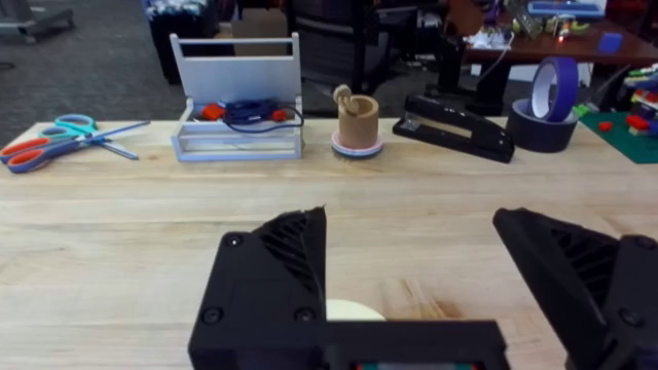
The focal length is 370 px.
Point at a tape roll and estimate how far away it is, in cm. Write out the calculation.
Position in the image: (551, 109)
Endpoints: (550, 120), (559, 58)
Size in pixels = sqrt((559 - 550)^2 + (120 - 58)^2) = 63 px
True size: about 8.5 cm
Depth = focal length * true size / size in pixels = 370 * 8.5 / 63 = 49.9 cm
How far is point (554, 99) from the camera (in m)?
0.523
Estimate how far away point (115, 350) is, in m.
0.315
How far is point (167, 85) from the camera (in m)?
3.178
